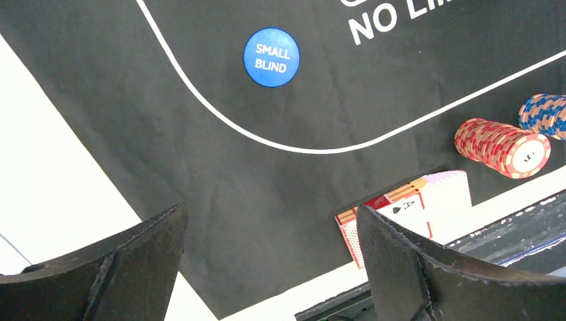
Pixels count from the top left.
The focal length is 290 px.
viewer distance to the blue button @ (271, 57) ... 9.8 in
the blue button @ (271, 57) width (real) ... 1.9 in
